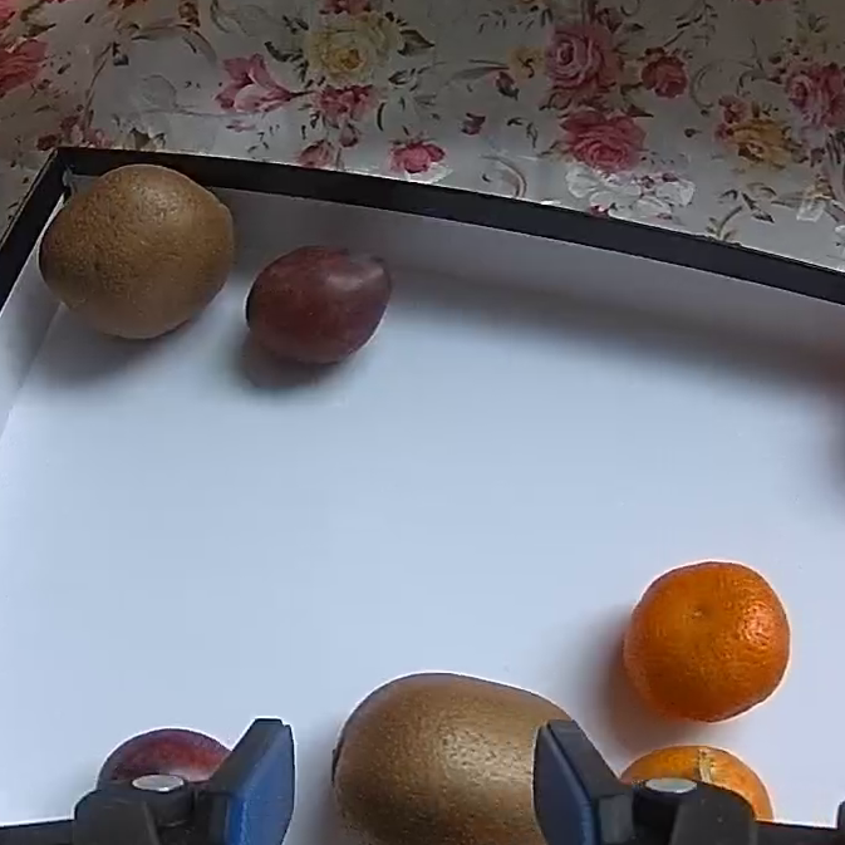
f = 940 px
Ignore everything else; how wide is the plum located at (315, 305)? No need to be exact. Maybe 4 cm.
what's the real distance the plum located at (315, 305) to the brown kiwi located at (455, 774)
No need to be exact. Just about 14 cm.
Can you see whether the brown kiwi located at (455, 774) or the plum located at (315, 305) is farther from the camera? The plum.
